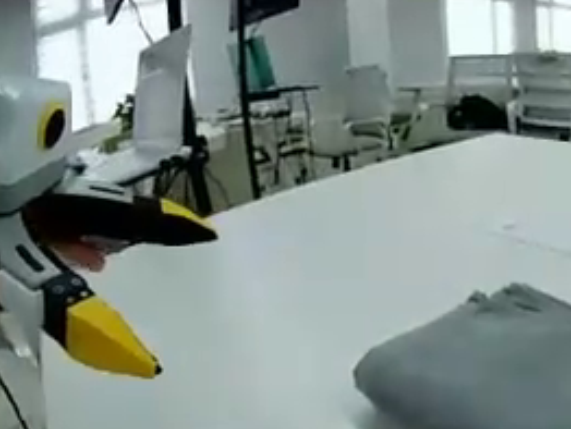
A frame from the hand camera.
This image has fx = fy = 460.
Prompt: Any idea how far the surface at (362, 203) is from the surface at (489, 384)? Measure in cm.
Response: Around 56cm

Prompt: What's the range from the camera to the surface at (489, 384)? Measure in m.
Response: Around 0.26m

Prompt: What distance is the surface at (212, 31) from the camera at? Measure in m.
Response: Around 4.57m

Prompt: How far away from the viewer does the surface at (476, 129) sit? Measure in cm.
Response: Around 265cm

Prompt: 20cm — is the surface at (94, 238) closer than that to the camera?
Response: No

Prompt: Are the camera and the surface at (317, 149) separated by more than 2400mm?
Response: Yes

